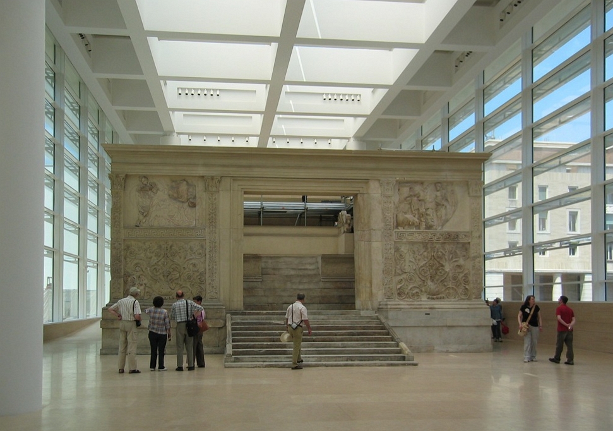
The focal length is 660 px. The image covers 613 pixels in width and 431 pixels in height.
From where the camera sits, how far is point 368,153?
739 inches

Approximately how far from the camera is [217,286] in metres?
18.0

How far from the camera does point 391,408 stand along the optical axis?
30.3ft

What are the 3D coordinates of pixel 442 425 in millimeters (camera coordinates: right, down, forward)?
(1667, 2566, 8078)

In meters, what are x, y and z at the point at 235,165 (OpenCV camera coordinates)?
(-2.00, -1.40, 18.48)

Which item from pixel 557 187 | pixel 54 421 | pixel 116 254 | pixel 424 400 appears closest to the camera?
pixel 54 421

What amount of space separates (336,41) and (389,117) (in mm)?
9024

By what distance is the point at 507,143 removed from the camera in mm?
25000

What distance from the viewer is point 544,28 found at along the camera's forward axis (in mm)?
22484

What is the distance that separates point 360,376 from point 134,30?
11100 millimetres

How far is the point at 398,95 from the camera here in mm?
26625

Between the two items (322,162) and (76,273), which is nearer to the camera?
(322,162)

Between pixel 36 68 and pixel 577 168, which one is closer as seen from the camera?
pixel 36 68

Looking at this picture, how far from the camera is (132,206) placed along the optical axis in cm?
1820

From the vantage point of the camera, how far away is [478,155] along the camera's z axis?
19.1 metres

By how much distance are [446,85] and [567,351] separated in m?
11.6

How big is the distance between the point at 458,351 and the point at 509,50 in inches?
501

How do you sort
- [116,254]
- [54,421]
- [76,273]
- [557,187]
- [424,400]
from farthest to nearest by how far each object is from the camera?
[76,273] > [557,187] > [116,254] > [424,400] > [54,421]

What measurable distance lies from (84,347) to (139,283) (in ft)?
10.5

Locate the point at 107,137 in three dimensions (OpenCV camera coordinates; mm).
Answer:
(-9841, -3846, 32594)

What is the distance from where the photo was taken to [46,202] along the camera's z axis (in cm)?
2239

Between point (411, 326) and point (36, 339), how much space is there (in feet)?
36.6
